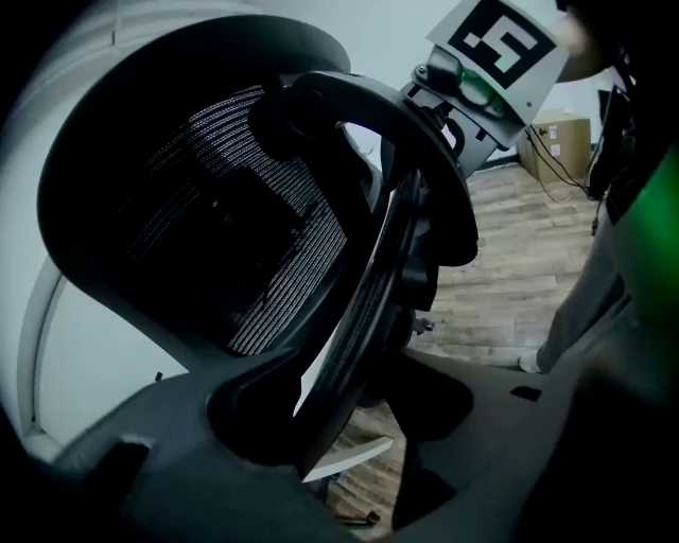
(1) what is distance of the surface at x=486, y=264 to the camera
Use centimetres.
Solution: I'd say 89.2 centimetres.
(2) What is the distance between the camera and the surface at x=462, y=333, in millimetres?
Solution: Close to 793 millimetres.
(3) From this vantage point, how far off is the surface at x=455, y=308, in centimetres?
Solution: Depth: 89.8 centimetres.
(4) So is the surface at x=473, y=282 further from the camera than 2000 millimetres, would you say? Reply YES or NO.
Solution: NO
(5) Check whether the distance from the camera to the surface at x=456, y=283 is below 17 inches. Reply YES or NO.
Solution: NO
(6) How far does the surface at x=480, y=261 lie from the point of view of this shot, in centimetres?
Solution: Approximately 93.9 centimetres.
